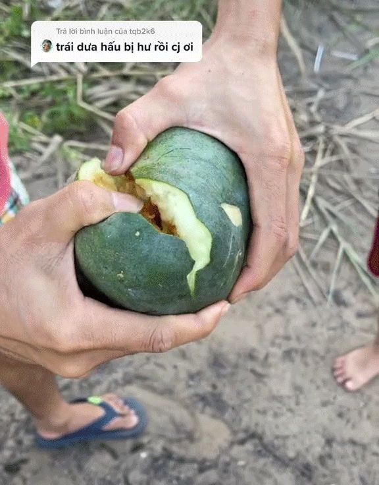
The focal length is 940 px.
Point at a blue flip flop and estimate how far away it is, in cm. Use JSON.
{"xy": [99, 425], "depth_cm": 191.9}
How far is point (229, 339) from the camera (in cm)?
208.8
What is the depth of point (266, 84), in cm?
143.2
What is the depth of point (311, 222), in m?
2.290
